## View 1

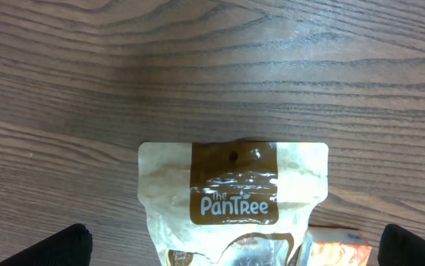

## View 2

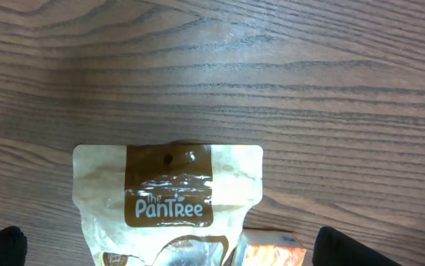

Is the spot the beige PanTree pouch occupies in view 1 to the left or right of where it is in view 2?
right
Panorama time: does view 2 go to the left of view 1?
no
